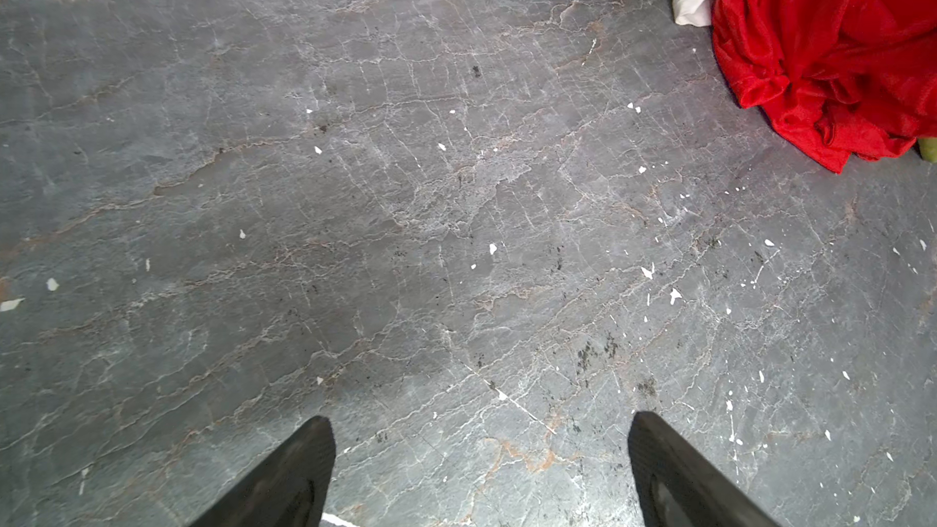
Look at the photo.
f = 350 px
Q1. Along the viewing direction, how far away is the cloth @ x=846, y=40? A rough figure will do.
A1. Close to 274 millimetres.

Q2. What left/right and up/down correction puts the cloth @ x=846, y=40 dead ahead of the jaws? A rough figure will do.
A2. Adjust 292 millimetres right and 99 millimetres up.

